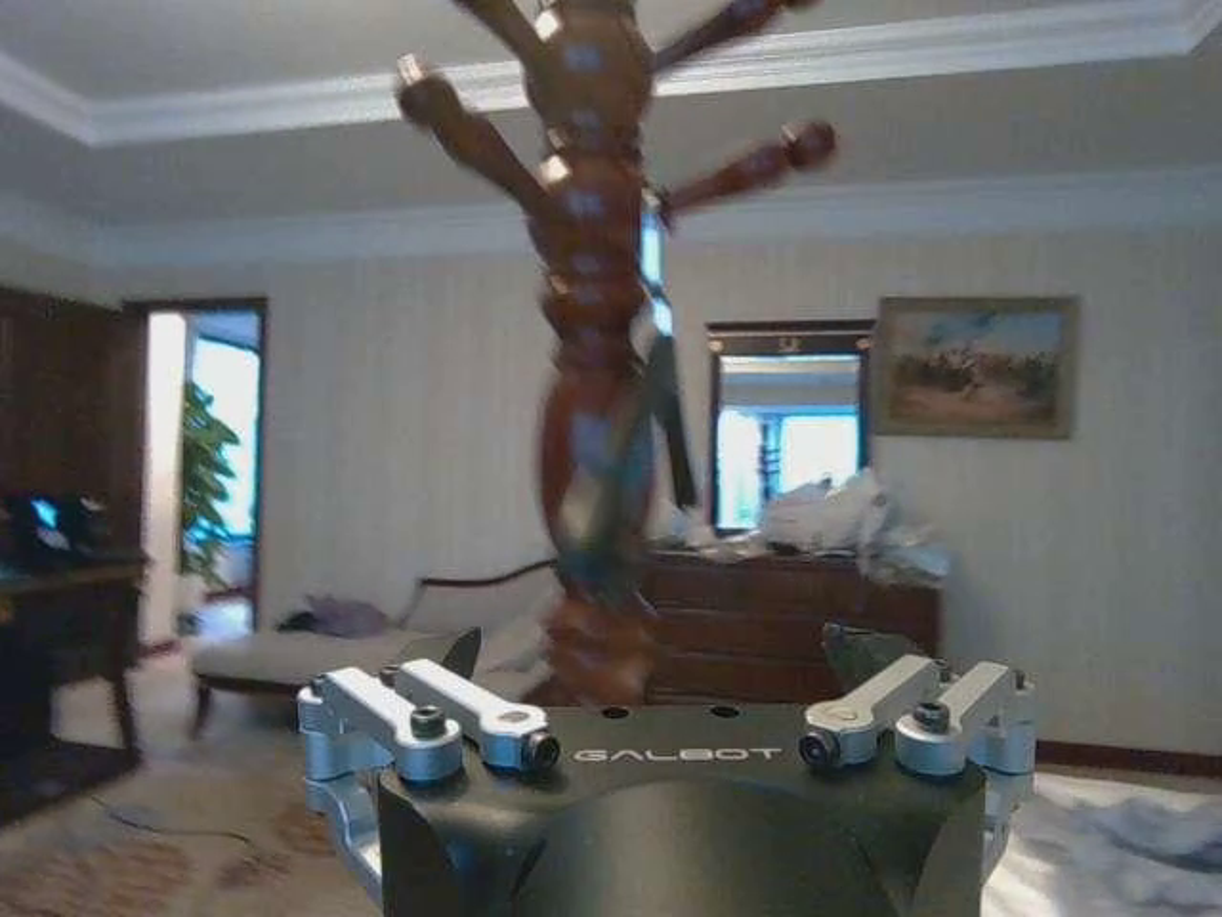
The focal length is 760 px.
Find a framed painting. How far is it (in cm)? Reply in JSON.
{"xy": [974, 369], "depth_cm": 330.7}
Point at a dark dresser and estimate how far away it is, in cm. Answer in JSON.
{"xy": [793, 619], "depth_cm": 295.0}
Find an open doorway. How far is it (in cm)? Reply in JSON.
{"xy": [207, 469], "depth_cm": 512.8}
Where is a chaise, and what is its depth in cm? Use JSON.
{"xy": [327, 652], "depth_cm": 321.5}
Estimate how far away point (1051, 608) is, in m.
3.23
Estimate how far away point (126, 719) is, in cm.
282.0
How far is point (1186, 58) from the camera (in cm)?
232.0
